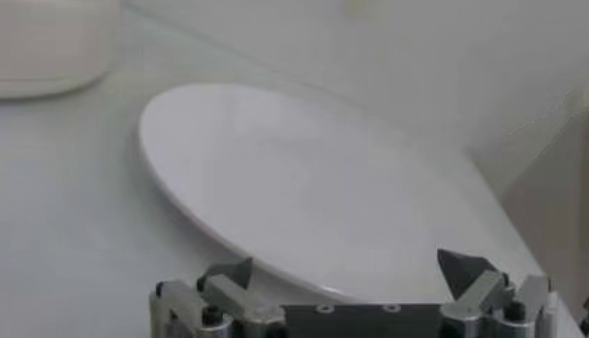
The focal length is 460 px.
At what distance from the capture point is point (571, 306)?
0.833 meters

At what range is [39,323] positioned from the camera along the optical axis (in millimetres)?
212

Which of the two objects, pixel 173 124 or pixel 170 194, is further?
pixel 173 124

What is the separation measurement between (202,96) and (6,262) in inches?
9.65

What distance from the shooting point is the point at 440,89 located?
706 millimetres

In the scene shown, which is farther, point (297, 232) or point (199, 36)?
point (199, 36)

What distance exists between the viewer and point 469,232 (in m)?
0.422

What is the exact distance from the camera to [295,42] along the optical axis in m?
0.695

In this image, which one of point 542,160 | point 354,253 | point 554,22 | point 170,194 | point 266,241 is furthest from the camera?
point 542,160

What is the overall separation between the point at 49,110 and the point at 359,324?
318 millimetres

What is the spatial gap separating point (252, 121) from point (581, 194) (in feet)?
1.999

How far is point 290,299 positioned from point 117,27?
30.4cm

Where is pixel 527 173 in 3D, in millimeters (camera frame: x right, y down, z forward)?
(393, 7, 747)

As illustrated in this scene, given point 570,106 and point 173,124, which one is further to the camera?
point 570,106

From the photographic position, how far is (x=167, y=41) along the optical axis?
63.7 centimetres

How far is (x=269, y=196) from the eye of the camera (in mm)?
369

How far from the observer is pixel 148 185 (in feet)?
1.085

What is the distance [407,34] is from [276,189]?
1.348ft

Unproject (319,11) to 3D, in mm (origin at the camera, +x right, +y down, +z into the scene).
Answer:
(38, -233, 674)

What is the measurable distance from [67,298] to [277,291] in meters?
0.114

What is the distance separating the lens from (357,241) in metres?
0.362

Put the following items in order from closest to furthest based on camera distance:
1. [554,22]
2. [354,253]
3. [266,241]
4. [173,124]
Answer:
[266,241]
[354,253]
[173,124]
[554,22]

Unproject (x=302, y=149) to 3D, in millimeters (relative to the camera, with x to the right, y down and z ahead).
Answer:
(9, -20, 475)
